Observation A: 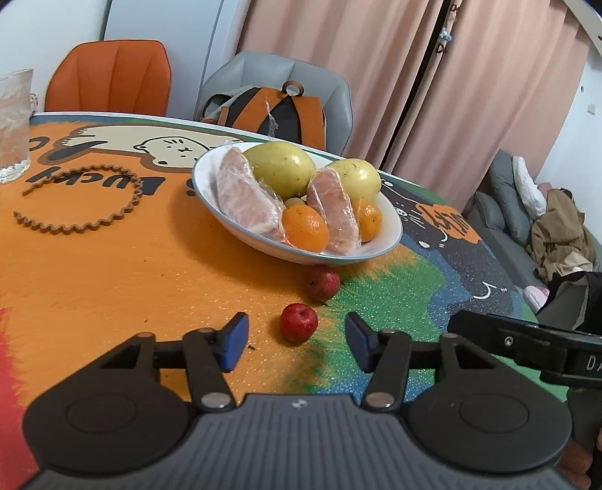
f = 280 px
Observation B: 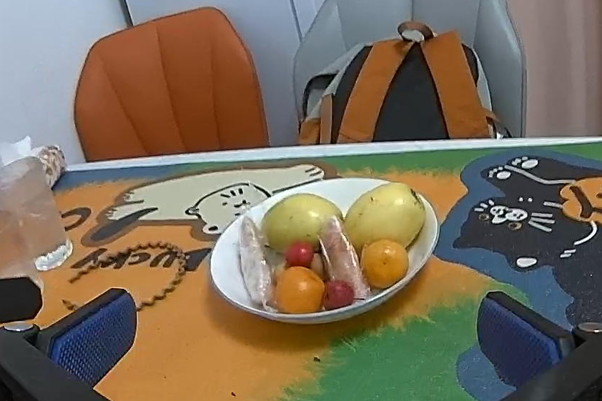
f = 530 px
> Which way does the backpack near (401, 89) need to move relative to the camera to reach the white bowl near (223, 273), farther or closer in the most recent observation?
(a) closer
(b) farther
(a)
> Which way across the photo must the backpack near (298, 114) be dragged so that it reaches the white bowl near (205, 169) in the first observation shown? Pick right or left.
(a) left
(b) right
(a)
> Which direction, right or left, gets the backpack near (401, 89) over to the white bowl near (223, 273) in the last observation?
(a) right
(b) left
(b)
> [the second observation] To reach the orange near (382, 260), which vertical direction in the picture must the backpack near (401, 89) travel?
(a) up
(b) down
(b)
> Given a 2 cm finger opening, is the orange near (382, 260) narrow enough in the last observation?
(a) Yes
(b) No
(b)
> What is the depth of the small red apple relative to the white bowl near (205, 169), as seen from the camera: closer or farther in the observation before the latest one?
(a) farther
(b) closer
(b)
